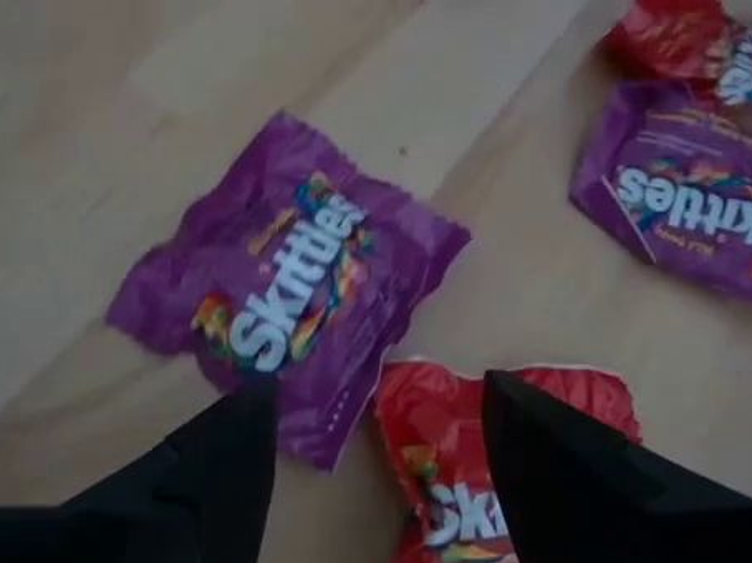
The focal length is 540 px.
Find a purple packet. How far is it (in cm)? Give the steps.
Location: (302, 262)
Opposite edges: (186, 214), (387, 348)
Apparent size = sqrt((387 - 186)^2 + (348 - 214)^2) = 242 px
Actual size ≈ 6.3 cm
Distance from the camera = focal length * actual size / apparent size = 540 * 6.3 / 242 = 14.1 cm
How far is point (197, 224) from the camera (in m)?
0.14
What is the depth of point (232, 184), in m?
0.15
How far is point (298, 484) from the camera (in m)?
0.13
